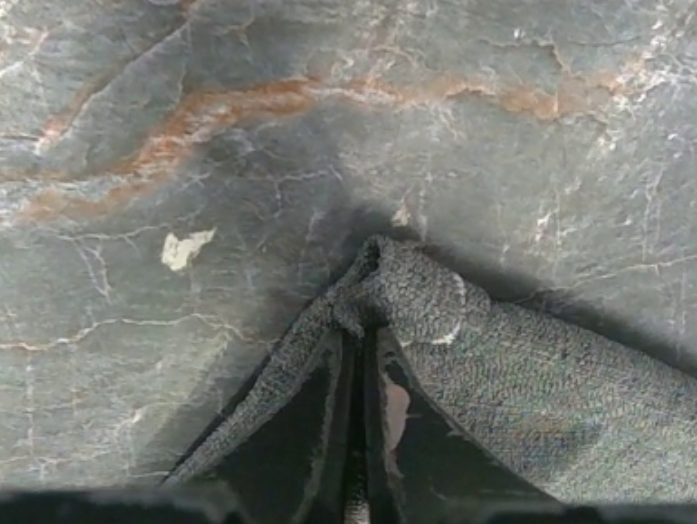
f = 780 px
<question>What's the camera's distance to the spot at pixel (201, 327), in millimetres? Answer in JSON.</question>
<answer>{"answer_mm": 146}</answer>
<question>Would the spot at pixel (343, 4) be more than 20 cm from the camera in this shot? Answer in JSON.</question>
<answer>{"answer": false}</answer>
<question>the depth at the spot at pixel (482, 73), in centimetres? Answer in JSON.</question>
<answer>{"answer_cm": 12.4}</answer>
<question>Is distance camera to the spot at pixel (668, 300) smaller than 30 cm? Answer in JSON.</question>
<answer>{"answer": true}</answer>
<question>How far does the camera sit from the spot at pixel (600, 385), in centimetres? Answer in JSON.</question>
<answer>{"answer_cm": 17.0}</answer>
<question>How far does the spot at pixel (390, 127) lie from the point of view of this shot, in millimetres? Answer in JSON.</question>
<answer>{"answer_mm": 127}</answer>
